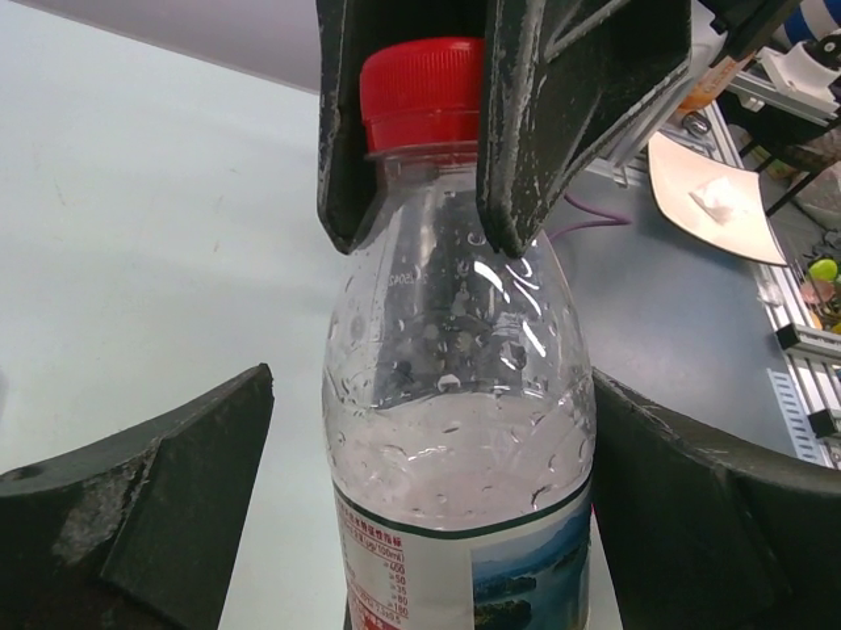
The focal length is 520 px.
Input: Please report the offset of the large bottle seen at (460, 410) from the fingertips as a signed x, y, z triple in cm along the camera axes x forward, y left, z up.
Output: (-5.4, -0.8, 0.1)
